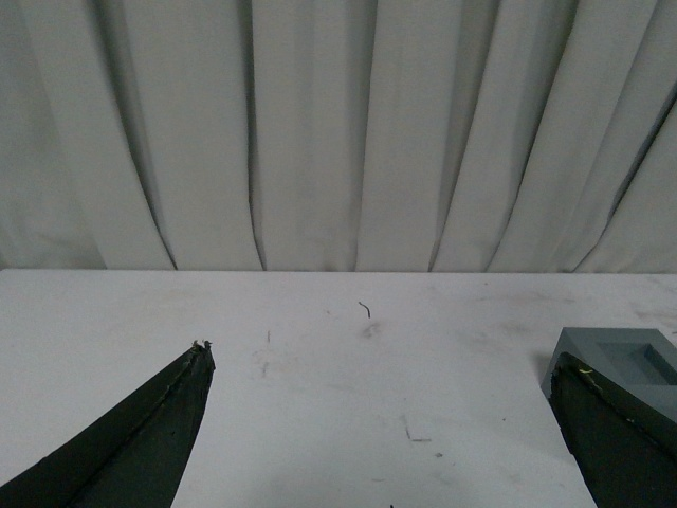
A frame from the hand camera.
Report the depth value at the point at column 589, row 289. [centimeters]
around 58.8 centimeters

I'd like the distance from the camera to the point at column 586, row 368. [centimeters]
around 8.9 centimeters

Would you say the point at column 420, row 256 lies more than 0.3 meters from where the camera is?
yes

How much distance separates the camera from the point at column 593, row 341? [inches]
around 15.6 inches

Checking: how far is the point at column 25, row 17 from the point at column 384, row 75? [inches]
around 13.9 inches

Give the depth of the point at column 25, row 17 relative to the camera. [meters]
around 0.403 meters

